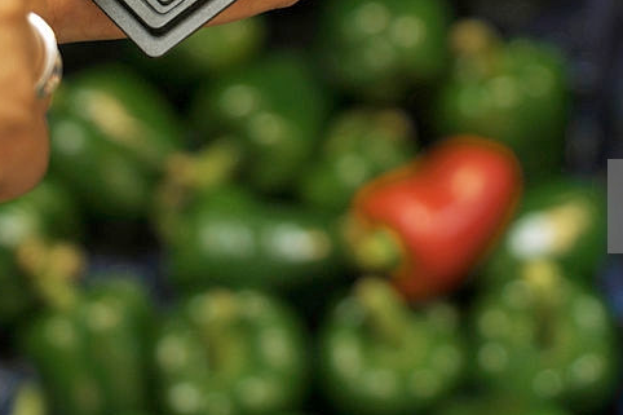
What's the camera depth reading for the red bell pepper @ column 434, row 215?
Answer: 71 cm
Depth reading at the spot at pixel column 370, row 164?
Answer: 74 cm
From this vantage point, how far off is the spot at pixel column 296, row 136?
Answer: 74 cm
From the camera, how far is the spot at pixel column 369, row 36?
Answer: 75 cm
